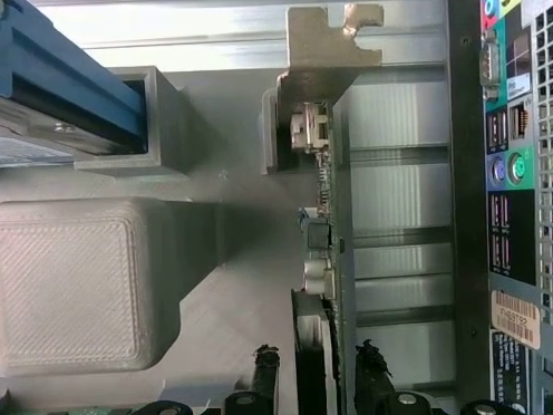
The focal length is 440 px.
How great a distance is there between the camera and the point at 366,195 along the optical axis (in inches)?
8.43

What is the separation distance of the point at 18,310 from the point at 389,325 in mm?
180

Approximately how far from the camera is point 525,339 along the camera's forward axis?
16.6 centimetres

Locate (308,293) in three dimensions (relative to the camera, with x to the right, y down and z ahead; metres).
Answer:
(0.011, 0.029, 0.146)

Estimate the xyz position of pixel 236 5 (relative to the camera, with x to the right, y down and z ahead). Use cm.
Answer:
(-1.8, -9.6, 21.4)

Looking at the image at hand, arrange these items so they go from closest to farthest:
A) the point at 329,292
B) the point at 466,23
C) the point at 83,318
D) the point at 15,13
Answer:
1. the point at 83,318
2. the point at 15,13
3. the point at 329,292
4. the point at 466,23

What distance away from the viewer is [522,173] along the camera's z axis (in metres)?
0.166

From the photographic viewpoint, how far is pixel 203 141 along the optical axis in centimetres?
20.9

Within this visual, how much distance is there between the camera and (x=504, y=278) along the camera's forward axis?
182 millimetres

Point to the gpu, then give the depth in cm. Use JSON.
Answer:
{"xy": [322, 240], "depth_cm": 13.7}

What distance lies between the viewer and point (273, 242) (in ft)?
0.688

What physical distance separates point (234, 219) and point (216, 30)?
90 millimetres

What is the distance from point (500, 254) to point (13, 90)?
182 millimetres

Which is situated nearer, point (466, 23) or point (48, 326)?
point (48, 326)

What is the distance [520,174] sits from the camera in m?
0.168

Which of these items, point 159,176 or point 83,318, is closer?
point 83,318

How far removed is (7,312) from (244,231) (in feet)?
0.469

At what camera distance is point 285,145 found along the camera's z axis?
0.177 m
